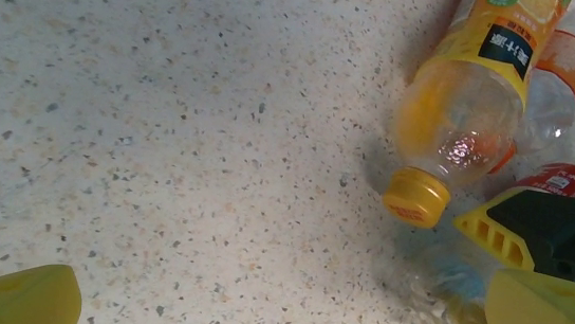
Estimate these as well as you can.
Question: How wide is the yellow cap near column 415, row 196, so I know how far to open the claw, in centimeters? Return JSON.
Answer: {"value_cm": 2.8}

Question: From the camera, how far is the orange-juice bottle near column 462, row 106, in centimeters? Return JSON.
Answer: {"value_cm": 21.1}

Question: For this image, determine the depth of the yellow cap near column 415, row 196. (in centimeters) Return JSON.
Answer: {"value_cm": 20.2}

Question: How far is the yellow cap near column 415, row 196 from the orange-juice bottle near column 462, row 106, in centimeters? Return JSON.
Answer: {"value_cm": 5.3}

